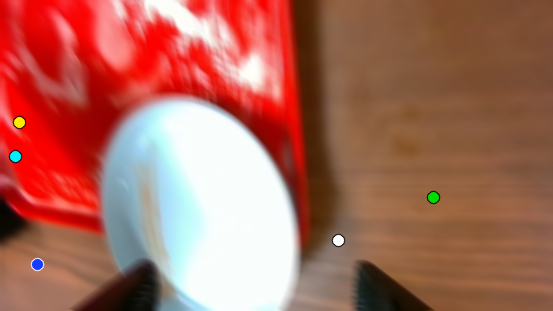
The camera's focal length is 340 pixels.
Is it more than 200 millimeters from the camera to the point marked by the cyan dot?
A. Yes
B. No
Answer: A.
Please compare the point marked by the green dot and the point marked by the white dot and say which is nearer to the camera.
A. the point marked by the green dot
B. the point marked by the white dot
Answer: A.
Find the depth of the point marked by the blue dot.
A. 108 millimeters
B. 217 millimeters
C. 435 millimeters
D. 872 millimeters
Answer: C.
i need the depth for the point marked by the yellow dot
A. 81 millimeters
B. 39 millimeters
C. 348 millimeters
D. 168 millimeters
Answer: C.
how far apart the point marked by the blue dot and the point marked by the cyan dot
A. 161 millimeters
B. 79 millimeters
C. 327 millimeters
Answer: A.
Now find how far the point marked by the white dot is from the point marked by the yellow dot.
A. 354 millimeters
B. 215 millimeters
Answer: A.
